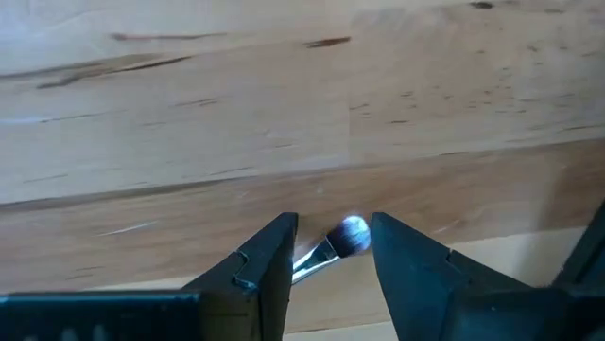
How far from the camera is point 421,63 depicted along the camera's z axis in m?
0.082

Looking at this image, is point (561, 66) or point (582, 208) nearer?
point (561, 66)

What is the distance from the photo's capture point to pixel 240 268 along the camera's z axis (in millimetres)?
65

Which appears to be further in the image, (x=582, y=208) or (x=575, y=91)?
(x=582, y=208)

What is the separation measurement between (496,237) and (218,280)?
0.109 m

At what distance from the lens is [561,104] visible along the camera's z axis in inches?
3.58

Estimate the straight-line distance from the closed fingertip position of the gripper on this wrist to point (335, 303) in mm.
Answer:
48

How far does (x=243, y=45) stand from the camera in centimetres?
7.7

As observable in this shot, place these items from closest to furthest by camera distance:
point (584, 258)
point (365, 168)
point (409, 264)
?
1. point (409, 264)
2. point (365, 168)
3. point (584, 258)

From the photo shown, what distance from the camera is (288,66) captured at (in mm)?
80

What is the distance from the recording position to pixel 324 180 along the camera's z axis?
9.9 cm

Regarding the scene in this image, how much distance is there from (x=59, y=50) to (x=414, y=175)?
0.343ft

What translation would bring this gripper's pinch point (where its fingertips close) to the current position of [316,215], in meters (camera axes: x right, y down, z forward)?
(-0.007, -0.003, -0.003)

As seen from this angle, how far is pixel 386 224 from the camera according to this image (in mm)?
94

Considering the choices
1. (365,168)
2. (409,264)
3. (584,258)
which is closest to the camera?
(409,264)

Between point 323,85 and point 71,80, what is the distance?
65 mm

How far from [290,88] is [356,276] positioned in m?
0.083

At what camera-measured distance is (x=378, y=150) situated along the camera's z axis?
9.5cm

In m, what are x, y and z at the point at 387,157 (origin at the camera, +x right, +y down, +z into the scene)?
(0.025, -0.004, 0.096)

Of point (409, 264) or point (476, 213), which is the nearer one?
point (409, 264)

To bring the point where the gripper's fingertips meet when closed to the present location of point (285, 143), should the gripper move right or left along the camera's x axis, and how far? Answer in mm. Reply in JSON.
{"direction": "left", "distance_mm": 17}

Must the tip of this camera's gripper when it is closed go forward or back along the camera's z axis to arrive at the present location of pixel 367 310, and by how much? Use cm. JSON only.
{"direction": "forward", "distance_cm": 3.1}

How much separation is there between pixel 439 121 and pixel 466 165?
0.020 meters

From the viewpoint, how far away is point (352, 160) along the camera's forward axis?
96 mm

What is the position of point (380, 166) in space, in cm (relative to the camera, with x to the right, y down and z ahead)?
(2.3, -0.2, 9.8)

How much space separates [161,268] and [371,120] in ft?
0.303

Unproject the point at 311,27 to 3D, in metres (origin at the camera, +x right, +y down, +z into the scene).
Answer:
(0.001, -0.036, 0.076)
